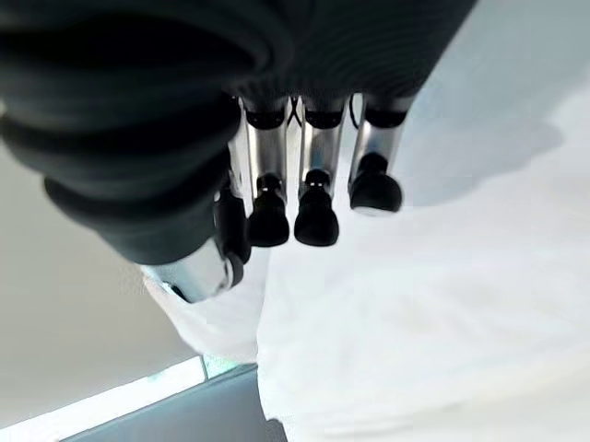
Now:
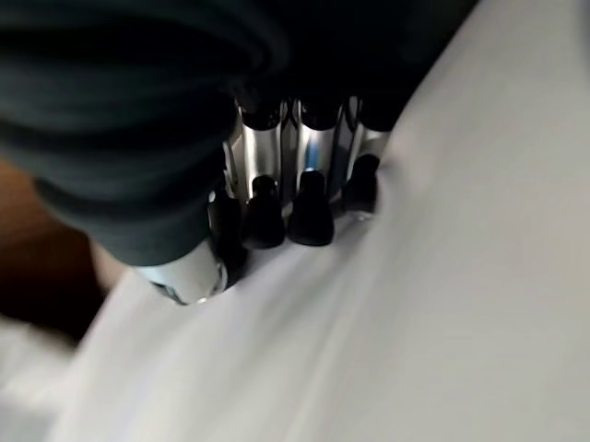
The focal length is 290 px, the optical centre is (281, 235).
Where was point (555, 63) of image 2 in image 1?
out of view
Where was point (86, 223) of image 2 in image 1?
on the gripper
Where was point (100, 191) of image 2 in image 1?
on the gripper
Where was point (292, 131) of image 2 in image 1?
moved
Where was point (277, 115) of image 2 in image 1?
on the gripper
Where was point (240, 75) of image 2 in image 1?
on the gripper
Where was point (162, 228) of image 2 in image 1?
on the gripper
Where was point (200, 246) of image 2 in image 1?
on the gripper
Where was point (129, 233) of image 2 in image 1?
on the gripper
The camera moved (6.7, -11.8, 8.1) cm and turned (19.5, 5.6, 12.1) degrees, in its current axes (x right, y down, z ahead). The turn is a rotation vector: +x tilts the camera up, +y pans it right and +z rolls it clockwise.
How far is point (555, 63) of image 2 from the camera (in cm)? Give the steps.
Same point in image 1: out of view, so can't triangulate
Depth: about 8.7 cm
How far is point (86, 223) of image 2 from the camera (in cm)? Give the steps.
Same point in image 1: it moves with the camera, so can't triangulate
Depth: about 6.9 cm
